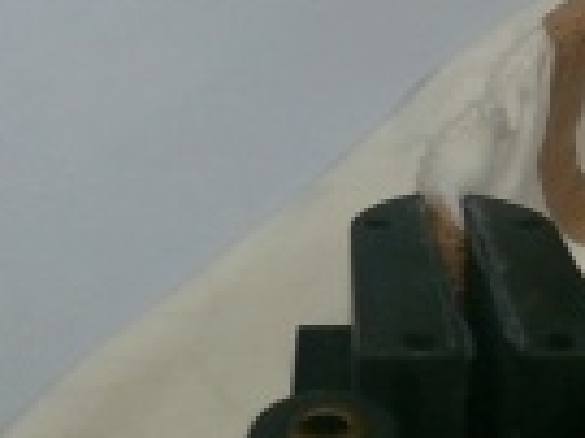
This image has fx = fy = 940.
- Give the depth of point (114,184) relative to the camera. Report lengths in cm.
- It's 25.4 cm away.
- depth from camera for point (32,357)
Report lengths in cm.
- It's roughly 21.7 cm from the lens.
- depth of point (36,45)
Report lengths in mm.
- About 293 mm from the camera.
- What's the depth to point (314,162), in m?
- About 0.263 m.
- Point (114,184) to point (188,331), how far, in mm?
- I get 52 mm.
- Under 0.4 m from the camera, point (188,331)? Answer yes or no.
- yes
